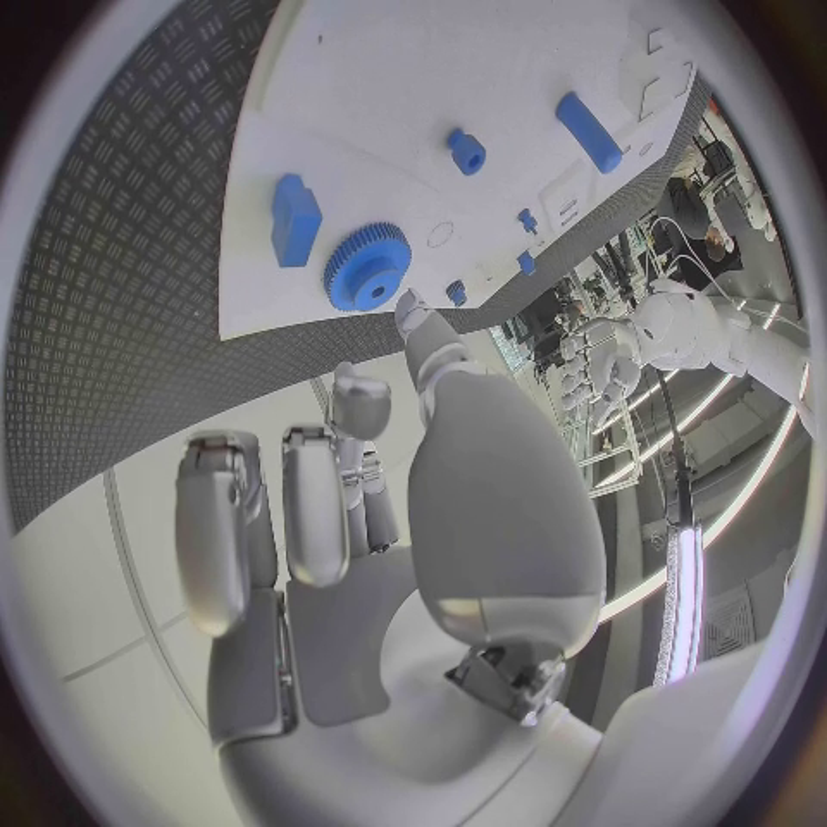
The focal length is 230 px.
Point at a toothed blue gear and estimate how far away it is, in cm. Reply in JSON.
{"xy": [371, 262], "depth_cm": 12.7}
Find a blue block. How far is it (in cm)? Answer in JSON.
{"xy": [297, 216], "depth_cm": 6.5}
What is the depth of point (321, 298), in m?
0.16
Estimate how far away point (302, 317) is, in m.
0.16
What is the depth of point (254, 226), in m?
0.08
